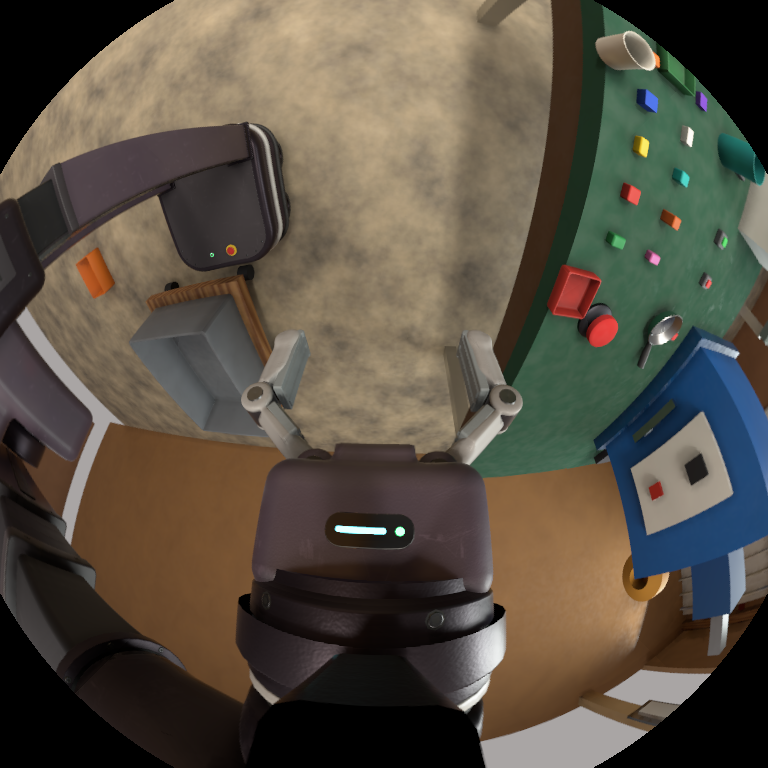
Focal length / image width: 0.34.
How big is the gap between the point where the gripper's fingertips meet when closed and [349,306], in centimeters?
129.3

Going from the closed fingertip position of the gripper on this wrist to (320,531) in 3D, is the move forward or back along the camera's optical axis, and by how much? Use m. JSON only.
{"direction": "back", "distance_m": 0.069}

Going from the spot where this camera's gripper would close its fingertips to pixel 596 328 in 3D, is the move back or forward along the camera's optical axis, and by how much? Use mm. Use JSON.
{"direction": "forward", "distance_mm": 259}

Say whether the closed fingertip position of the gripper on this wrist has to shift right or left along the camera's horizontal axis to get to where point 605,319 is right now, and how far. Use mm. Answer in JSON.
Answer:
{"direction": "right", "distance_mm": 417}

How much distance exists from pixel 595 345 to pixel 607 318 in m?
0.066

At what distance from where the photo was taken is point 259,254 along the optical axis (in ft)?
2.713

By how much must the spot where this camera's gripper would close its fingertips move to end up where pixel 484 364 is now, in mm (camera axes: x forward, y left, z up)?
(-22, -39, -13)

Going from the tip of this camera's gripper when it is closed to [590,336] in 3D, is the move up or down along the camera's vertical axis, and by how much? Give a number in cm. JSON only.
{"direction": "up", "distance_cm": 7.2}

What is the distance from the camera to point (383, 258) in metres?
1.121

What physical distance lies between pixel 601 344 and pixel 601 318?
63 mm

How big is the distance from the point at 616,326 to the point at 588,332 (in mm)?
66

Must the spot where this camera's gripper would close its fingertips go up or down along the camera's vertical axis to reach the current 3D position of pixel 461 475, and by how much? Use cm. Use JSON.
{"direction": "down", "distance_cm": 4.2}

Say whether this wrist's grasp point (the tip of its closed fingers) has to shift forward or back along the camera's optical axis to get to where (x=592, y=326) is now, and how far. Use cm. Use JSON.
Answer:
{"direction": "forward", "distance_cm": 26.6}

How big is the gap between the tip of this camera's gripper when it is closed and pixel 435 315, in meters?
1.327

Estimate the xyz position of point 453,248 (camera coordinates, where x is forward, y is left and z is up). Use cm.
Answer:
(106.1, -31.6, 61.6)

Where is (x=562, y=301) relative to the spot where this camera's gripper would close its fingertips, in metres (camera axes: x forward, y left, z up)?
(0.271, -0.327, 0.131)

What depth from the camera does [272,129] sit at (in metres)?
0.619

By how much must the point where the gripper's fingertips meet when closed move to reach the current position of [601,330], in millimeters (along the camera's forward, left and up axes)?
(258, -417, 82)

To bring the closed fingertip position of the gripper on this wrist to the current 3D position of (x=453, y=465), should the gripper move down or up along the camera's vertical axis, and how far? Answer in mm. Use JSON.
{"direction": "down", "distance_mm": 40}

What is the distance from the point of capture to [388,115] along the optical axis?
0.610 m
